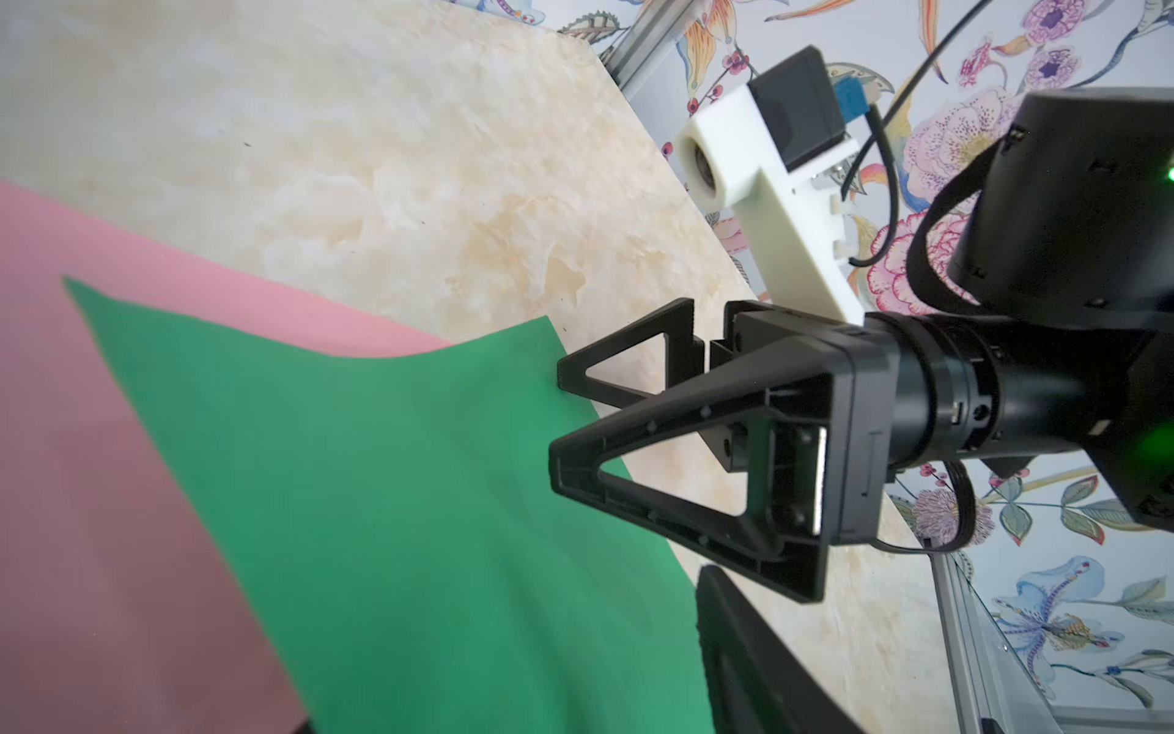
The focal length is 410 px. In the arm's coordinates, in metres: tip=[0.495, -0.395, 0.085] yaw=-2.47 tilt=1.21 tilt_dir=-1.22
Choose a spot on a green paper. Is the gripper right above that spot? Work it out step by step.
Green paper: pixel (434, 613)
Where the gripper would land: (452, 617)
Gap right in the image ≈ -0.032 m
Gap up in the image ≈ -0.007 m
Image right, in the arm's axes = (cos(yaw), sin(yaw)) = (cos(-2.47), sin(-2.47)) = (-0.783, -0.622)
Image up, in the arm's axes = (-sin(yaw), cos(yaw)) = (0.622, -0.783)
Move = gap right × image right + gap up × image up = -0.032 × (-0.783, -0.622) + (-0.007) × (0.622, -0.783) = (0.021, 0.025) m
New position = tip + move = (0.495, -0.395) + (0.021, 0.025) = (0.516, -0.370) m
Distance to move = √(0.021² + 0.025²) = 0.033 m
Lined up (within 0.02 m)? 0.033 ≥ 0.02, so no
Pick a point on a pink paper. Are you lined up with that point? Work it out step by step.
Pink paper: pixel (136, 646)
Where the gripper would land: (452, 617)
Gap right in the image ≈ -0.076 m
Gap up in the image ≈ -0.009 m
Image right, in the arm's axes = (cos(yaw), sin(yaw)) = (cos(-2.47), sin(-2.47)) = (-0.783, -0.622)
Image up, in the arm's axes = (-sin(yaw), cos(yaw)) = (0.622, -0.783)
Move = gap right × image right + gap up × image up = -0.076 × (-0.783, -0.622) + (-0.009) × (0.622, -0.783) = (0.054, 0.054) m
New position = tip + move = (0.495, -0.395) + (0.054, 0.054) = (0.549, -0.341) m
Distance to move = √(0.054² + 0.054²) = 0.076 m
Lined up (within 0.02 m)? 0.076 ≥ 0.02, so no
